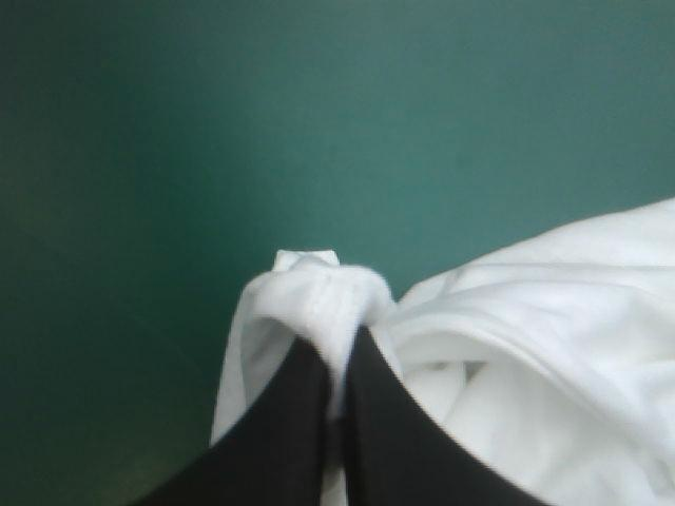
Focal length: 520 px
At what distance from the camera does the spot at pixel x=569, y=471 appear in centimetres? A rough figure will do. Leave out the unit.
19

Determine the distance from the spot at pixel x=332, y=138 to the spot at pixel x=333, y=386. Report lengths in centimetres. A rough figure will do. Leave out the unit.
15

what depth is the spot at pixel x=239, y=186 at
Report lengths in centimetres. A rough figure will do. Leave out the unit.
23

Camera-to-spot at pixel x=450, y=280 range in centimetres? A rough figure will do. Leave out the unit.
21

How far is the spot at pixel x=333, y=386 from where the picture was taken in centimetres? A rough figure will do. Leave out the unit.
10

